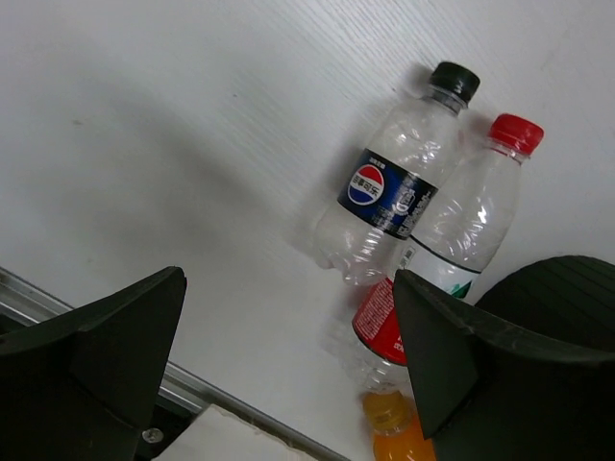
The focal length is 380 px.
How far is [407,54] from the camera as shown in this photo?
256 mm

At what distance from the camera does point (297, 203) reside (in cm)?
29.2

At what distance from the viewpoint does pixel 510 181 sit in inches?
9.99

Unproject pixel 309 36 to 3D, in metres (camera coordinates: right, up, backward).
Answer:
(0.006, 0.130, -0.247)

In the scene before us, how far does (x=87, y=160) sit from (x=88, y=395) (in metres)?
0.23

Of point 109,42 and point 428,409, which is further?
point 109,42

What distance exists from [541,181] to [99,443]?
13.25 inches

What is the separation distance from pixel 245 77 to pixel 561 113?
236 mm

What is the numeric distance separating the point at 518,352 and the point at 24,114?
1.007 ft

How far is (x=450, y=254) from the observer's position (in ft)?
0.84

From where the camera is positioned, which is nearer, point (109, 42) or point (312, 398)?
point (109, 42)

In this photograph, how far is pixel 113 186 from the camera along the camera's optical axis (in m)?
0.28

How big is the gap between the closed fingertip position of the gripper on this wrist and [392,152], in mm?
125

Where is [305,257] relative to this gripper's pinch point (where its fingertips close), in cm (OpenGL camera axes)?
(0.9, -0.3, -16.2)

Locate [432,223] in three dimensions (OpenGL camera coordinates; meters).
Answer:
(0.091, 0.007, -0.259)

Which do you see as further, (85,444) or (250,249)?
(250,249)

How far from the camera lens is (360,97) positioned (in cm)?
26.5

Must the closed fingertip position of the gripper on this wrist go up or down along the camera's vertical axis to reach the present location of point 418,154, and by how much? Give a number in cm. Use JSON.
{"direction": "up", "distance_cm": 6.6}

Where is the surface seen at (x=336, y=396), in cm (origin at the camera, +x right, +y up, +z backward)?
(3.7, -16.2, -37.6)

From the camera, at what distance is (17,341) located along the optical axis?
0.08 metres

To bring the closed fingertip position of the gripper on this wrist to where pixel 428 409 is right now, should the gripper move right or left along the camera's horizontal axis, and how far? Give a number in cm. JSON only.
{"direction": "right", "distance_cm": 4.3}

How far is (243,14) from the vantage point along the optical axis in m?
0.24

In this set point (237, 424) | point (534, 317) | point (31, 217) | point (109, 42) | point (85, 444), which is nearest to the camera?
point (85, 444)

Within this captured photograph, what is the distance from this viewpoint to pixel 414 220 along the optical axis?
250mm

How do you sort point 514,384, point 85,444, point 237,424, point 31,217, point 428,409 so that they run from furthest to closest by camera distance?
point 237,424
point 31,217
point 428,409
point 85,444
point 514,384

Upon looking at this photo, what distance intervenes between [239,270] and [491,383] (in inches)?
9.99

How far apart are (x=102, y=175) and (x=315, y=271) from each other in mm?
179
